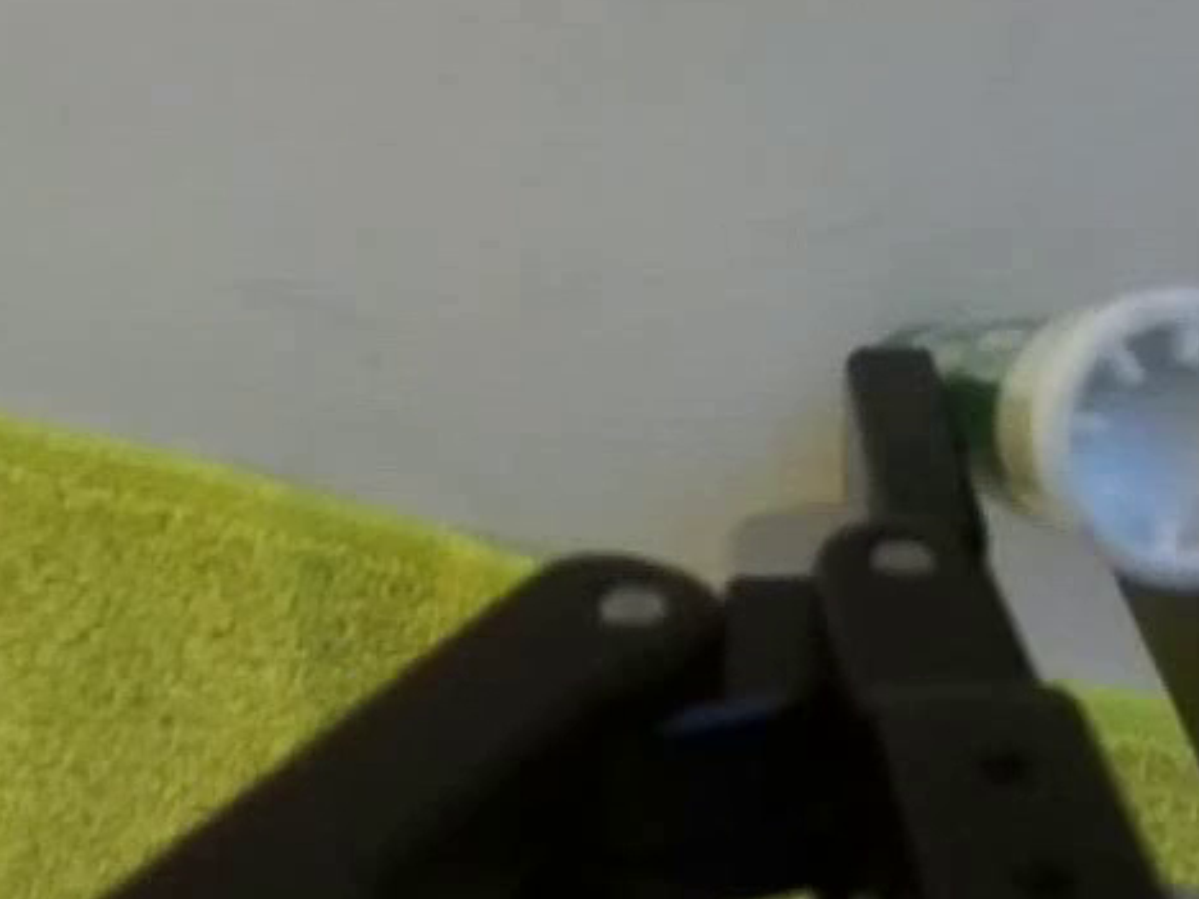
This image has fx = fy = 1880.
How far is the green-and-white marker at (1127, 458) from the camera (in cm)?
15.2
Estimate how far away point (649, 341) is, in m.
0.240
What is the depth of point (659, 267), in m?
0.236
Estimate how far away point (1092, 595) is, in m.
0.264
